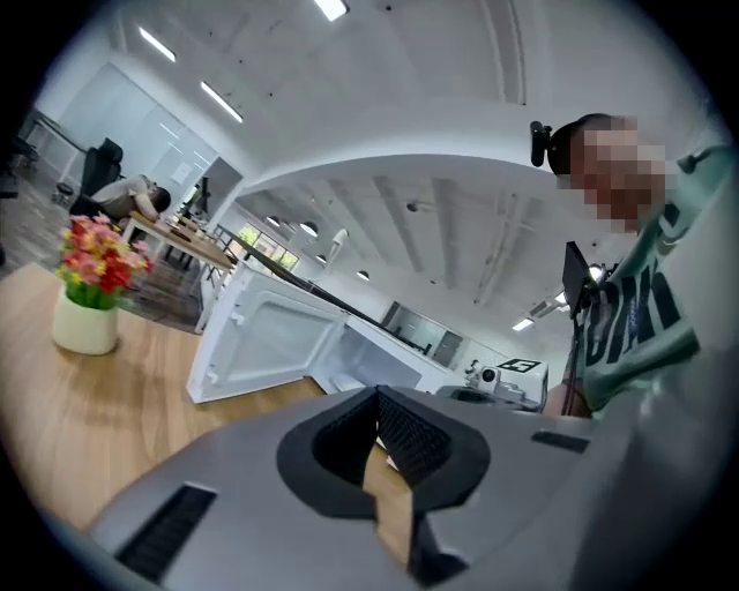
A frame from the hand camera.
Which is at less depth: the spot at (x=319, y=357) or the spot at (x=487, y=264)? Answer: The spot at (x=319, y=357)
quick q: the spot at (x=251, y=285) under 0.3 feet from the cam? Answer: No
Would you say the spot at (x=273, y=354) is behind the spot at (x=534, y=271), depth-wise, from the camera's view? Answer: No
